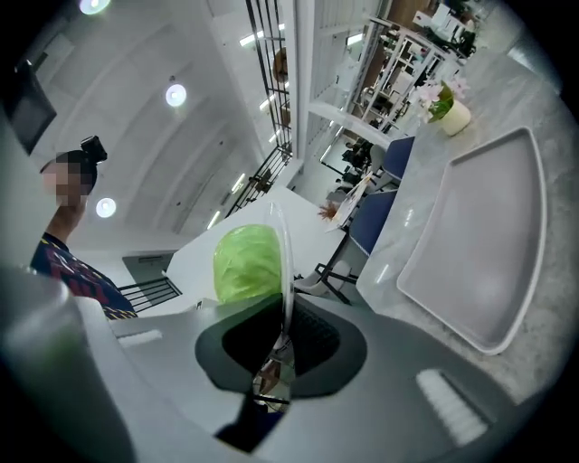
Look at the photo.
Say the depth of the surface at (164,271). 3.455 metres
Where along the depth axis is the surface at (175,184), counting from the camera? 4.583 metres
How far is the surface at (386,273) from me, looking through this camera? 0.360 metres
